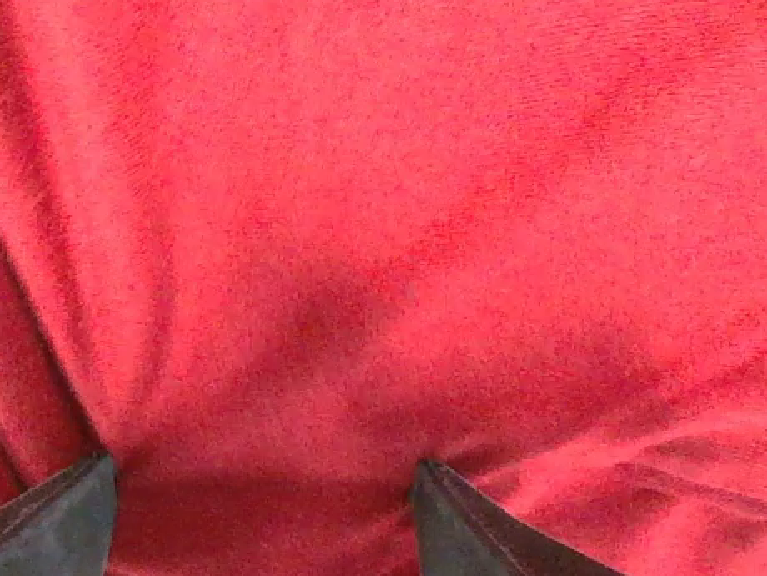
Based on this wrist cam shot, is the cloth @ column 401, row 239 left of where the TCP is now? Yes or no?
No.
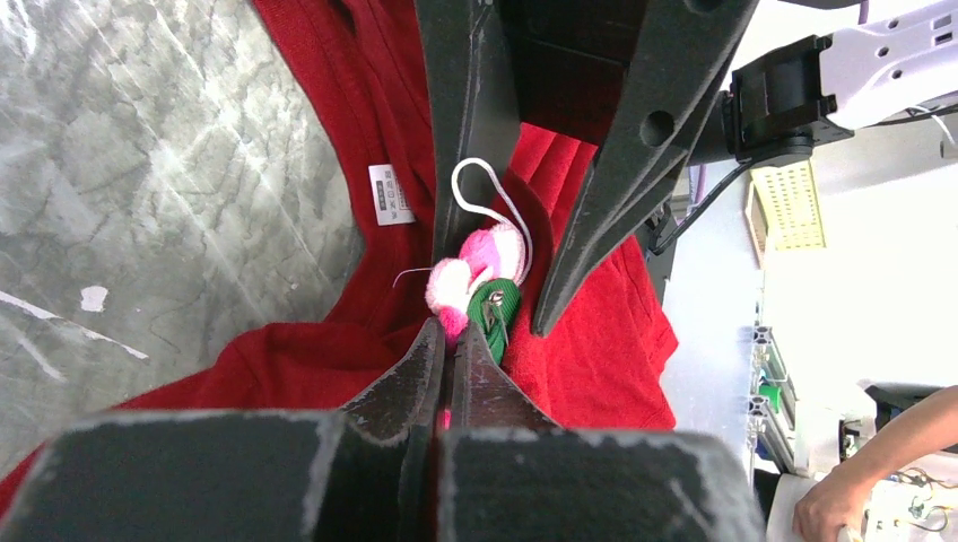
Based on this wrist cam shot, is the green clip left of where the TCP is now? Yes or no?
No.
